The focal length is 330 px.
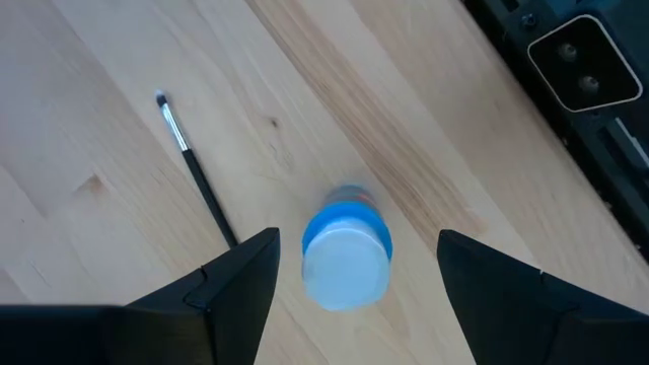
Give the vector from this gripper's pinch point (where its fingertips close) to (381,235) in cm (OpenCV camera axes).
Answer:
(0.9, -0.2, 0.5)

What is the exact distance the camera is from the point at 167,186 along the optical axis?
204mm

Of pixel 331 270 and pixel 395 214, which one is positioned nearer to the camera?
pixel 331 270

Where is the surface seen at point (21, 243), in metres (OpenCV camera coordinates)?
(-0.202, 0.038, 0.215)

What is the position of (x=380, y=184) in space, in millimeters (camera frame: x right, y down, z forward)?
(31, -1, 195)

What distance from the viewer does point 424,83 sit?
0.616ft

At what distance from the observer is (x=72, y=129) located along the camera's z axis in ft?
0.671

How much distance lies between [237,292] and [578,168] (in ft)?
0.672

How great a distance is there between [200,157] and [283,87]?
0.066 m

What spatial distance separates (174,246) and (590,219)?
9.90 inches

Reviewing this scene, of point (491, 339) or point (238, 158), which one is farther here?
point (238, 158)

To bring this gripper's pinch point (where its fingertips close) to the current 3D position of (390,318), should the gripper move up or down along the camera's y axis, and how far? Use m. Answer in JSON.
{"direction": "down", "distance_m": 0.063}

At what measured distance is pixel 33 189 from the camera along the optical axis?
21.0cm

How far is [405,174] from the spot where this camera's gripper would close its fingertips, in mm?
94

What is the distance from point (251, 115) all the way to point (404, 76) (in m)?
0.092

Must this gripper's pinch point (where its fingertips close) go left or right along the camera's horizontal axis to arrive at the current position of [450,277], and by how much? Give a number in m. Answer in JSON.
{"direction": "right", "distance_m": 0.026}

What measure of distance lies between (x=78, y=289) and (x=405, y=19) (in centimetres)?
26.7

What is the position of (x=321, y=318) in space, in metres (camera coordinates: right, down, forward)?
(-0.003, 0.083, 0.205)

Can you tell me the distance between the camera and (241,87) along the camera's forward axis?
195 mm

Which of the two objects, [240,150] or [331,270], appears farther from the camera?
[240,150]

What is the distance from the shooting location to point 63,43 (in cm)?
19.9

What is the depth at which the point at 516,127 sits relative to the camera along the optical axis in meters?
0.187

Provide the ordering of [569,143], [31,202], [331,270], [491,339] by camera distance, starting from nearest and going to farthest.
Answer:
[491,339]
[331,270]
[569,143]
[31,202]

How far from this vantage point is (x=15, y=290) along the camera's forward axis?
21.9cm

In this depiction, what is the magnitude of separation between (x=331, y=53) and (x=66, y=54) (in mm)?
163

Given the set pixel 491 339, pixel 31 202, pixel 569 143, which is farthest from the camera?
pixel 31 202

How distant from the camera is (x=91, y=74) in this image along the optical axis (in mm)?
200
